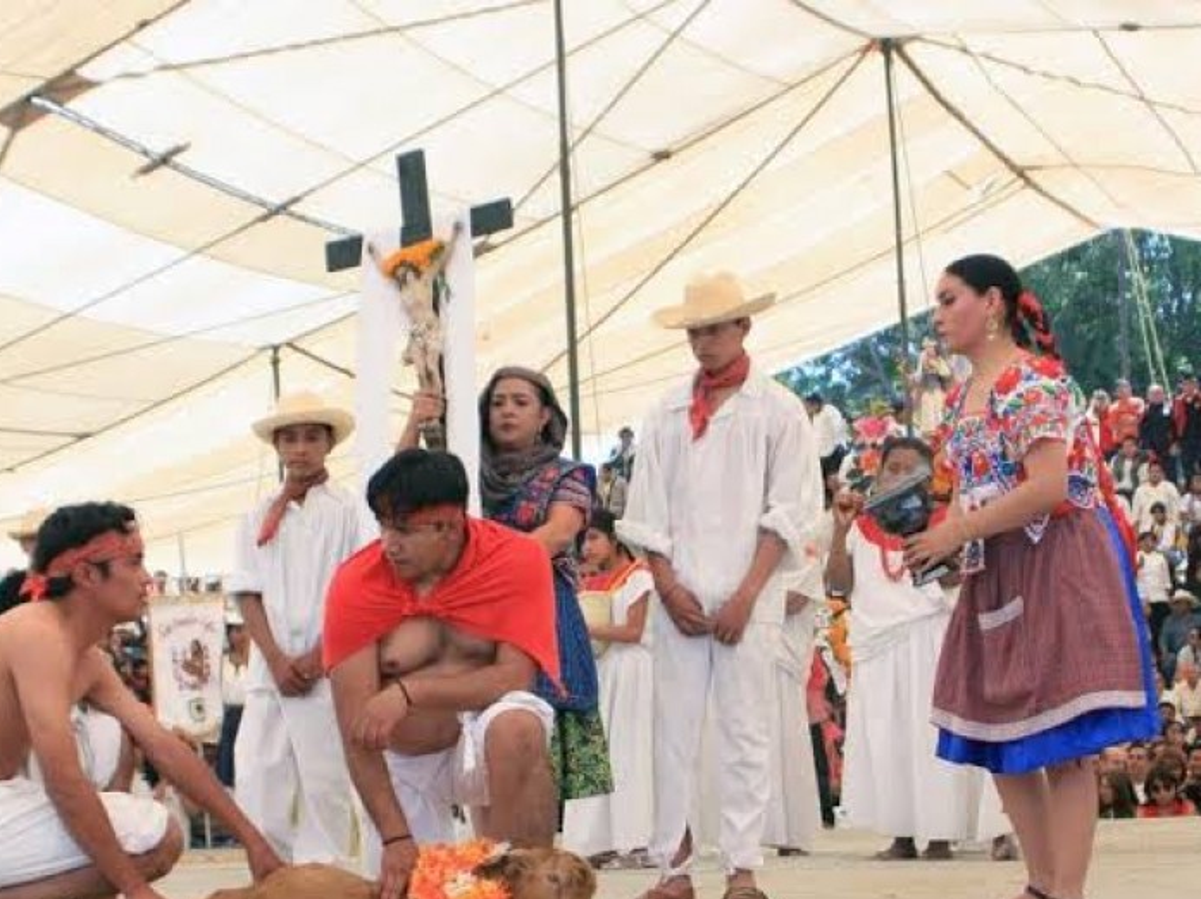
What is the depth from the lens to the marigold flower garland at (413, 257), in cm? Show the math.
Edge pixels: (381, 269), (445, 248)
Physical size parallel to the image plane ≈ 21.0 cm
Size in pixels = √((445 - 381)² + (269 - 248)²) = 67 px
Focal length ≈ 2520 px
Distance = focal length · physical size / size in pixels = 2520 · 21.0 / 67 = 789.9 cm
